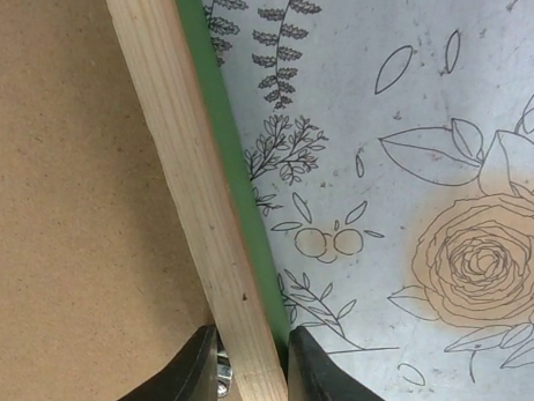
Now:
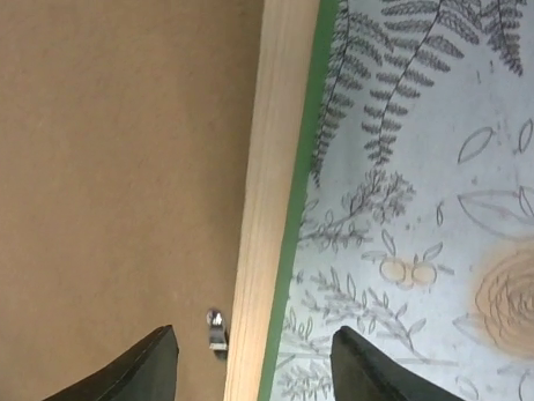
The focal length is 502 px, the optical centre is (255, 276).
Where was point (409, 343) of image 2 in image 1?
[340, 330]
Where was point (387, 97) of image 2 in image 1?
[280, 16]
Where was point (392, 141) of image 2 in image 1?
[292, 75]
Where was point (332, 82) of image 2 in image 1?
[209, 3]
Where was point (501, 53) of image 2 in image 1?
out of view
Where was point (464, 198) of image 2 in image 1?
[386, 140]
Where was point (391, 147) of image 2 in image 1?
[292, 83]
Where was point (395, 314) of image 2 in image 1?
[320, 297]
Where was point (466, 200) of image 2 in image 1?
[389, 143]
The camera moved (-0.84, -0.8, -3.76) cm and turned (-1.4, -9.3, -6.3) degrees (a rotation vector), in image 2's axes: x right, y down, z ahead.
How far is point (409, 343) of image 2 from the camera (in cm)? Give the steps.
In image 1: (340, 330)
Lens distortion: small
With the camera's turn undone = (340, 330) rotated by (1.4, 9.3, 6.3) degrees = (420, 334)
Shift in x = 420 − 409 = 11 px
Pixels from centre = 420 − 255 = 165 px
Depth = (focal length × move right − pixels from centre × move ahead) ÷ shift = (502 × (-0.84) − 165 × (-3.76)) ÷ 11 = (-421.68 − (-620.4)) ÷ 11 = 198.72 ÷ 11 = 18.1 cm
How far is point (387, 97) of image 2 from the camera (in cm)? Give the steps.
In image 1: (280, 16)
Lens distortion: small
With the camera's turn undone = (280, 16) rotated by (1.4, 9.3, 6.3) degrees = (394, 2)
Shift in y = 2 − 97 = -95 px
Pixels from centre = 2 − 276 = -274 px
Depth = (focal length × move down − pixels from centre × move ahead) ÷ shift = (502 × (-0.8) − (-274) × (-3.76)) ÷ (-95) = (-401.6 − 1030.24) ÷ (-95) = -1431.84 ÷ (-95) = 15.1 cm
